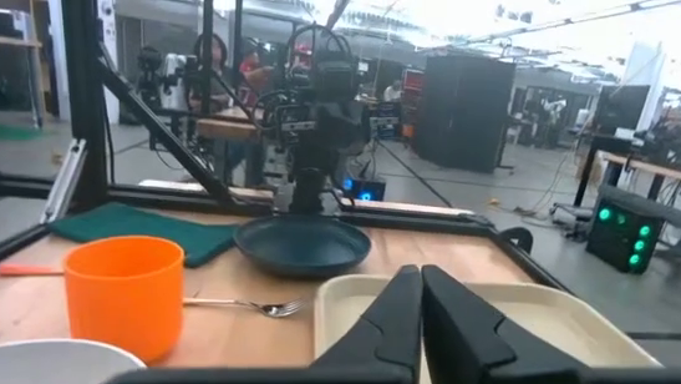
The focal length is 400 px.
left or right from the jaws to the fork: left
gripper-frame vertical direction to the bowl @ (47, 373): down
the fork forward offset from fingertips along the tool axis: 29 centimeters
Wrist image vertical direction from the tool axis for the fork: down
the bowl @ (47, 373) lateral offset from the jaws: 22 centimeters to the left
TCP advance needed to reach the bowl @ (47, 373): 10 centimeters
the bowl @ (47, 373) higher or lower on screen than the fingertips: lower
